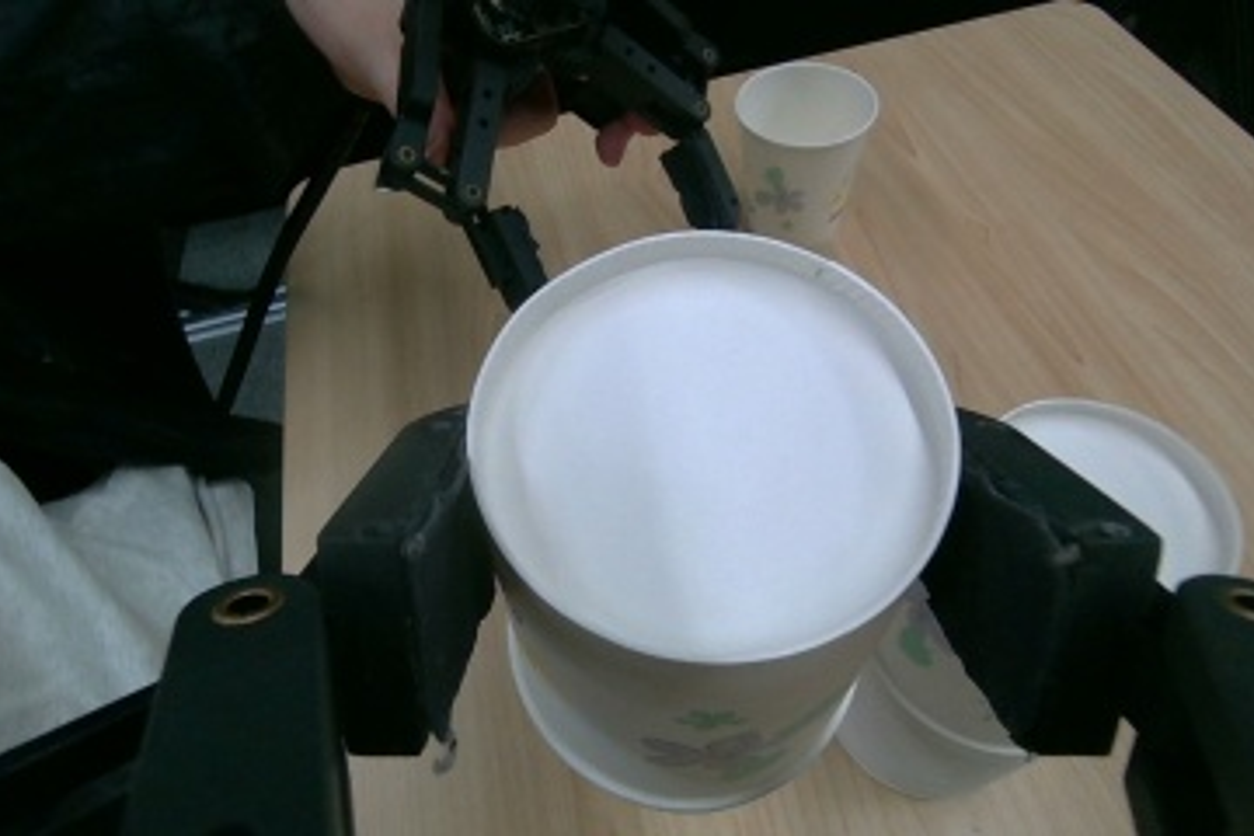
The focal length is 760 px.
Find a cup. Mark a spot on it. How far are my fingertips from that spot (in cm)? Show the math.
Where the fingertips would meet: pixel (699, 461), depth ≈ 11.2 cm
Cup: pixel (806, 102), depth ≈ 42.2 cm
Forward = object depth − fingertip depth = 42.2 − 11.2 = 31.0 cm
Right of the fingertips ≈ 8.4 cm
Down from the fingertips ≈ -18.2 cm
Straight-line distance = √(forward² + right² + down²) = √(31.0² + 8.4² + (-18.2)²) = 36.9 cm
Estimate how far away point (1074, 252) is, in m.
0.425
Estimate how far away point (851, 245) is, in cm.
44.1
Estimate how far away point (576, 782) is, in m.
0.296
